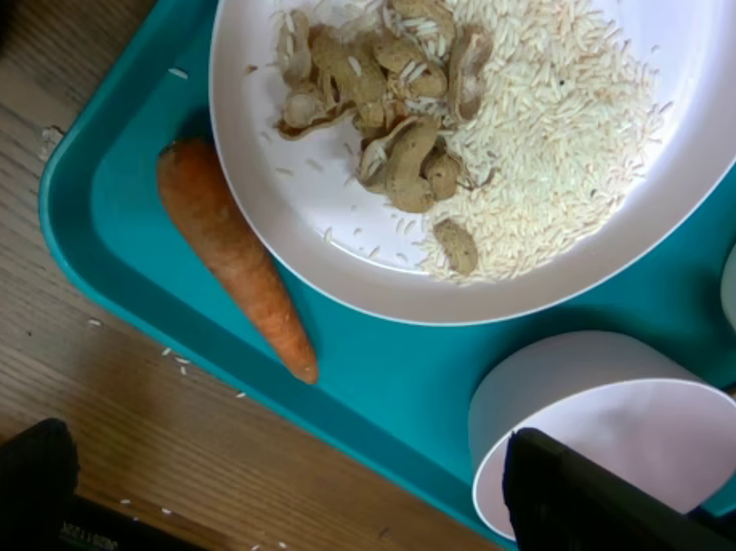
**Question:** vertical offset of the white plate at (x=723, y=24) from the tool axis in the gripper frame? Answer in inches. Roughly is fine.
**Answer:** up: 3

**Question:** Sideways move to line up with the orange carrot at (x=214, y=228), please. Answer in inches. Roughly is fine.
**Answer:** left: 1

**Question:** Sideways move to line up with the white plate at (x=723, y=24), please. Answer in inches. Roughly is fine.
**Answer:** right: 6

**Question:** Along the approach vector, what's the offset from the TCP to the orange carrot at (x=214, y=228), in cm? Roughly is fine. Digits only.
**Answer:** 10

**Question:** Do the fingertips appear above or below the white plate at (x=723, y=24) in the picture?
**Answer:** below

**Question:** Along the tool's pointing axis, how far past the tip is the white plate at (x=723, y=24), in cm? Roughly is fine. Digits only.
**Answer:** 12

